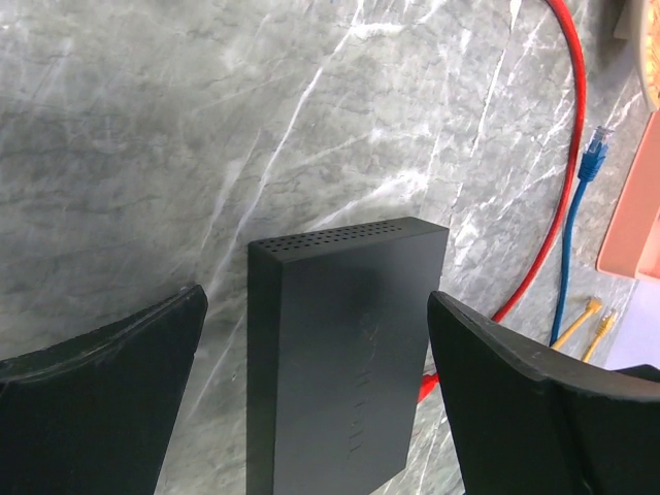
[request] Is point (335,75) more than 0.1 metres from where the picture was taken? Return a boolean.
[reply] True
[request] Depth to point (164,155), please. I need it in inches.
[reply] 5.1 inches.
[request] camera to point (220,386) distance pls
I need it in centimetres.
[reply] 17.3 centimetres.
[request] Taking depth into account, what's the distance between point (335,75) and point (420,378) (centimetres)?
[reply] 16.7 centimetres.
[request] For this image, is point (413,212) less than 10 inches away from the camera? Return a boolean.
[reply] True
